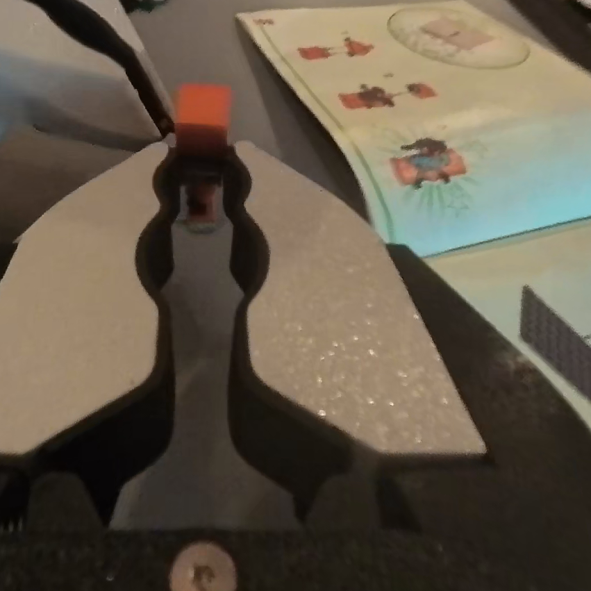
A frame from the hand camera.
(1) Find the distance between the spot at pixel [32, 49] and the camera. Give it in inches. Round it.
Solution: 4 inches.
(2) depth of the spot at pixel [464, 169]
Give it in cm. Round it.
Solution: 27 centimeters.
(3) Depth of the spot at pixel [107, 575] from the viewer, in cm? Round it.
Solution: 5 centimeters.
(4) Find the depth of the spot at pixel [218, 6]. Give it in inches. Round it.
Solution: 13 inches.
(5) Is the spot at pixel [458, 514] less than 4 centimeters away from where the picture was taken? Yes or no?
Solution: No.
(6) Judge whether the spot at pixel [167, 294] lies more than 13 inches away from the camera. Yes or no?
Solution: No.
